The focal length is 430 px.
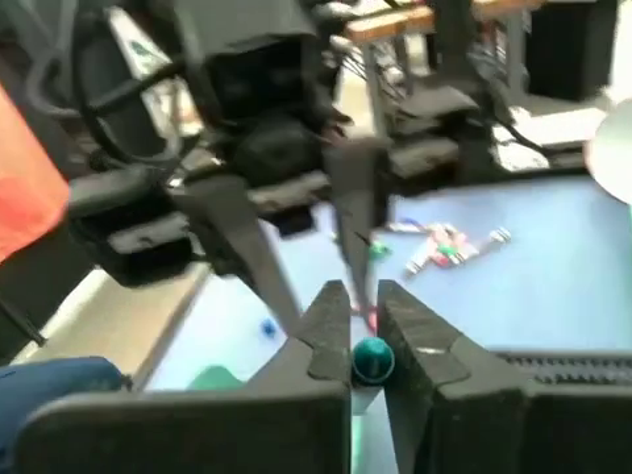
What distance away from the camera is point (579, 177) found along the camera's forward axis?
54.8cm

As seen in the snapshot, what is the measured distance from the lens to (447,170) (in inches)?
9.16

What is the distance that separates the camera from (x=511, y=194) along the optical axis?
1.835 feet

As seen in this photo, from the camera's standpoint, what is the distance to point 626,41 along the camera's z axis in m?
2.595

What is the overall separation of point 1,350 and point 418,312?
7.271 ft

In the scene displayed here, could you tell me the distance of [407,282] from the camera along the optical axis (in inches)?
18.94

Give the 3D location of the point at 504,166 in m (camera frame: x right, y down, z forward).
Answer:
(0.255, -0.095, 0.578)

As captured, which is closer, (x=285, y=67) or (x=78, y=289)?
(x=285, y=67)

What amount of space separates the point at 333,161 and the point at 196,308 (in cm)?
41.8

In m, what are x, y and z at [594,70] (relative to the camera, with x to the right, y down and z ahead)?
(1.356, -0.811, 2.066)

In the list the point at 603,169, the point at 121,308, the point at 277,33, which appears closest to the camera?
the point at 277,33

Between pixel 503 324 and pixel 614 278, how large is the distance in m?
0.119

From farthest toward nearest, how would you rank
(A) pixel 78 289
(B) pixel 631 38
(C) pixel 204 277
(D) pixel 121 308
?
(B) pixel 631 38 > (A) pixel 78 289 > (D) pixel 121 308 > (C) pixel 204 277

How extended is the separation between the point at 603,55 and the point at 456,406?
8.462 ft

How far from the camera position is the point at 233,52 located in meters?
0.166

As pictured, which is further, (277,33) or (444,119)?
(444,119)

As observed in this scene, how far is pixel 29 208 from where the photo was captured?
181.8cm

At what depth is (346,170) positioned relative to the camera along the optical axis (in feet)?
0.603

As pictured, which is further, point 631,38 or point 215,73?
point 631,38

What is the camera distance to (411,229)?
0.549 metres

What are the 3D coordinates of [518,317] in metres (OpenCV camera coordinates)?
(0.190, 0.076, 0.402)

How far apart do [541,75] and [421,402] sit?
259.8 centimetres
